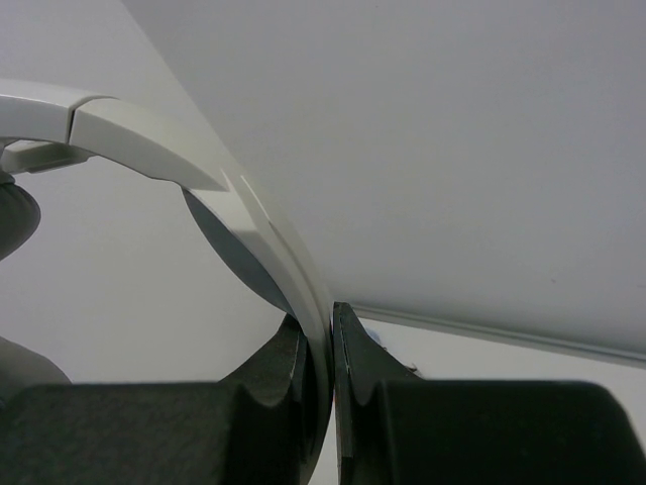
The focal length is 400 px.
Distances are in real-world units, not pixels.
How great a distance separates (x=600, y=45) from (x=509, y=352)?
0.60m

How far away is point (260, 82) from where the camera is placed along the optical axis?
34.64 inches

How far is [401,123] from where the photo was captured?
725 millimetres

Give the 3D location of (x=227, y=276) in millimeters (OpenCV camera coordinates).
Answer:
(-302, 85, 1168)

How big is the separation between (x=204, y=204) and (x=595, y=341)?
0.90m

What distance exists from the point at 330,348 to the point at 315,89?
30.27 inches

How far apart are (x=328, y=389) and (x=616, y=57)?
0.56 meters

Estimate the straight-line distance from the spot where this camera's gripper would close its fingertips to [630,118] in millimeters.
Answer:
555

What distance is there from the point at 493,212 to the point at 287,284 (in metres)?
0.71

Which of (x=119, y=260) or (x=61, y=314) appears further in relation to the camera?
(x=119, y=260)

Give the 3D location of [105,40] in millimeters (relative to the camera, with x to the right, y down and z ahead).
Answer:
(-540, -495, 942)

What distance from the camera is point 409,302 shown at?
3.575 feet

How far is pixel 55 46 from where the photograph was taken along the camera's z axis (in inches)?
34.45

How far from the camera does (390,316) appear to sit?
115.3 centimetres

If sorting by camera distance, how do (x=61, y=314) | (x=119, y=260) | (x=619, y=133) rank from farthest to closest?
(x=119, y=260) > (x=61, y=314) > (x=619, y=133)

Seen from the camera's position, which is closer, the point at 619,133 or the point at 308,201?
the point at 619,133

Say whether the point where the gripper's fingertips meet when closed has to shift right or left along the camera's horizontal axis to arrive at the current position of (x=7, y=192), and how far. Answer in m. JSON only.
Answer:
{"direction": "left", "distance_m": 0.086}

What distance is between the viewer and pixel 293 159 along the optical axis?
0.99 metres

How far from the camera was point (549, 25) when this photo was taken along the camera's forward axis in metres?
0.49

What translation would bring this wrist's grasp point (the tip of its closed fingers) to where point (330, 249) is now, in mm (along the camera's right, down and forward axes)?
(3, -17, 1017)

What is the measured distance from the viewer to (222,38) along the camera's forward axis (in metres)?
0.86

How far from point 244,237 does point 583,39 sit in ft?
1.83

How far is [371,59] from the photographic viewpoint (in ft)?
2.20

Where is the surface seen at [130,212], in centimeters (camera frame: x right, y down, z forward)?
(-50.0, -8.7, 98.9)

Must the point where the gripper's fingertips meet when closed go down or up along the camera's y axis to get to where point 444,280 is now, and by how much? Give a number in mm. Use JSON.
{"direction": "down", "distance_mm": 56}

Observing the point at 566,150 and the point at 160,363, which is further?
the point at 160,363

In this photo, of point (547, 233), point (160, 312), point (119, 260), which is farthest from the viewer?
point (160, 312)
